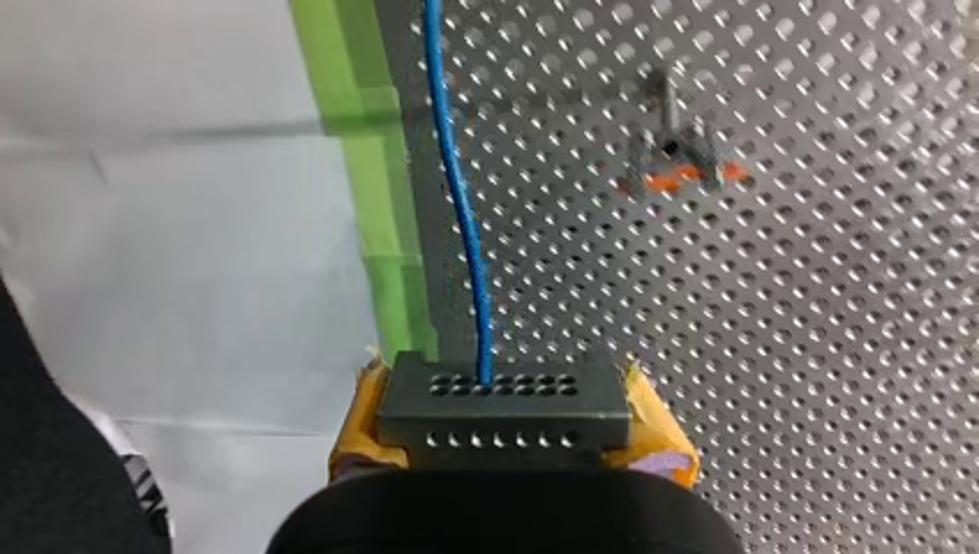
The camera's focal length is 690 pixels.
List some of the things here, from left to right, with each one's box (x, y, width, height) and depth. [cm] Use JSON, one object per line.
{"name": "white paper sheet", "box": [0, 138, 376, 294], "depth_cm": 51.0}
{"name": "white paper sheet", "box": [0, 0, 319, 145], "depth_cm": 44.9}
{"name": "white paper sheet", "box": [125, 425, 207, 129], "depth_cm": 61.5}
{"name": "green tape strip", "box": [293, 0, 143, 358], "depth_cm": 41.3}

